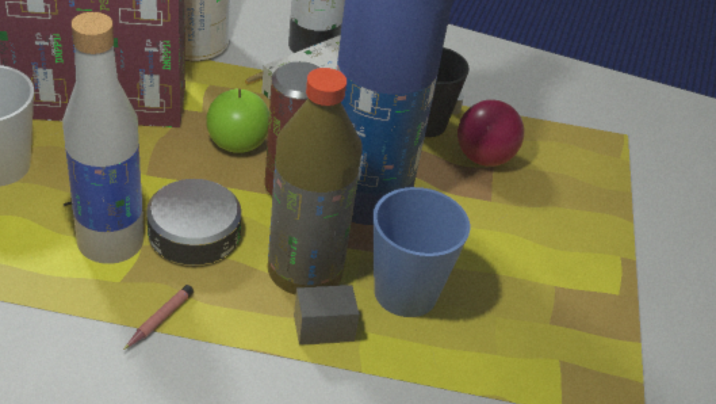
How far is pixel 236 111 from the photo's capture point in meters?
0.974

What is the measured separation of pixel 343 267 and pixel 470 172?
20.7cm

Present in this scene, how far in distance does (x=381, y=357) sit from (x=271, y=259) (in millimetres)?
129

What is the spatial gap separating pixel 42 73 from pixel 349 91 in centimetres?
32.1

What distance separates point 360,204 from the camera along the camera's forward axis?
0.942m

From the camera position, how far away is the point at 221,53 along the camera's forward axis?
1.135 meters

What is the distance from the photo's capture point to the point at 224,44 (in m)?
1.121

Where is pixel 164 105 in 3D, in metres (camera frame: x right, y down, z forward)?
(-0.195, -0.097, 1.010)

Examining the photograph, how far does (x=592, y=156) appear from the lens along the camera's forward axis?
1073 mm

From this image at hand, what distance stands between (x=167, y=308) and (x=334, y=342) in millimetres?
145

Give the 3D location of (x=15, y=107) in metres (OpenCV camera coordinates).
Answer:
(-0.326, -0.090, 0.951)

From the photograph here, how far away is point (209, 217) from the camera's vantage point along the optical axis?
2.931 feet

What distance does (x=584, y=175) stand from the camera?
41.31 inches

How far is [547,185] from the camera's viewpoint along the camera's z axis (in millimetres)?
1032

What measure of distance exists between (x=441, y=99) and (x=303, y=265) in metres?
0.263

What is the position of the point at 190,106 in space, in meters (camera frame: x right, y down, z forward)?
(-0.177, -0.101, 1.059)

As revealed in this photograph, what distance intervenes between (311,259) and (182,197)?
0.468 ft

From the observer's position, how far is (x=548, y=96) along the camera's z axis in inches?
45.01
